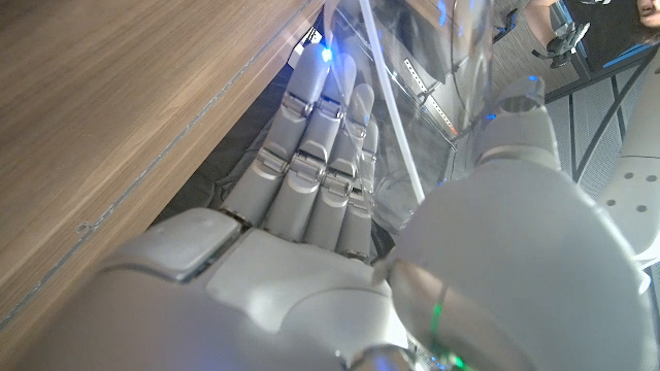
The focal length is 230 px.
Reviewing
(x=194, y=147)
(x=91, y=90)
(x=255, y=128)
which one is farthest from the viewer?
(x=255, y=128)

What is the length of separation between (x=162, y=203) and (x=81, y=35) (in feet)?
1.558

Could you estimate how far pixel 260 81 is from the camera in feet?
2.192

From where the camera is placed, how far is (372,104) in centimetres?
10.5

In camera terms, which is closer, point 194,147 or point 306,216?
point 306,216

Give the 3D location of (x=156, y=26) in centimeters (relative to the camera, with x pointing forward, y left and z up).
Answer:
(19.7, 15.3, 13.3)

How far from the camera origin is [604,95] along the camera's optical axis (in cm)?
141.8

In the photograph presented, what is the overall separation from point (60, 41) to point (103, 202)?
0.229 m

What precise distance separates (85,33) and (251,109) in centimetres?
62.4

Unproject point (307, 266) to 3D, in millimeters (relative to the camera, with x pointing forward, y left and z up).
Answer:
(73, 8, -22)

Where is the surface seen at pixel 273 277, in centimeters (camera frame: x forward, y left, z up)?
(6.7, 1.8, -2.3)

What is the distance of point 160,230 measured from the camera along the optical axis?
66mm

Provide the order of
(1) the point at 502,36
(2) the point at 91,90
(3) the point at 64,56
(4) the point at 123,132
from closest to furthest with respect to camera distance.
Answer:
(3) the point at 64,56, (2) the point at 91,90, (4) the point at 123,132, (1) the point at 502,36

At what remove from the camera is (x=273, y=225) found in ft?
0.308

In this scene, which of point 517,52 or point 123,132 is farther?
point 517,52

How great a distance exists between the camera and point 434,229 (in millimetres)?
55

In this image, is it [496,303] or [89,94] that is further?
[89,94]

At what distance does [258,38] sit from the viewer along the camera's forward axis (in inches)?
17.20

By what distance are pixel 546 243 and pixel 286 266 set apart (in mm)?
64

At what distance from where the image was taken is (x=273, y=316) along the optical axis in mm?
61

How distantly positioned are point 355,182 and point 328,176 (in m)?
0.015

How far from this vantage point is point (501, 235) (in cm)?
4.9

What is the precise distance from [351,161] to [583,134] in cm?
191.5
